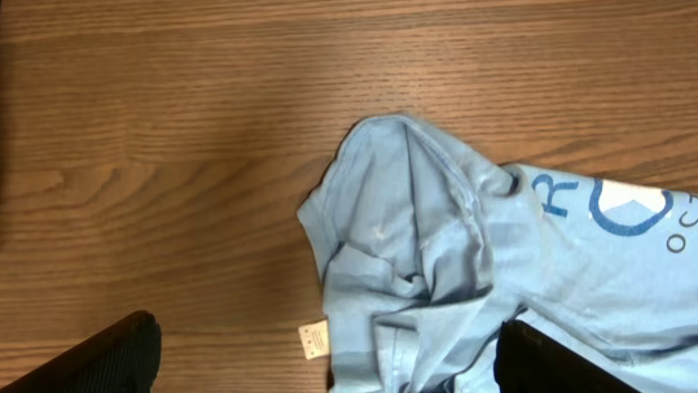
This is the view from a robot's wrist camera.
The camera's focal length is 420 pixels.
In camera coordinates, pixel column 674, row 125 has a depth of 12 inches.
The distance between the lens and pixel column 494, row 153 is 12 inches.
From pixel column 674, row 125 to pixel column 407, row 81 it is 8 inches.
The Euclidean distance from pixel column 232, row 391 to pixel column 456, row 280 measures 7 inches.
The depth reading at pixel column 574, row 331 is 12 inches.
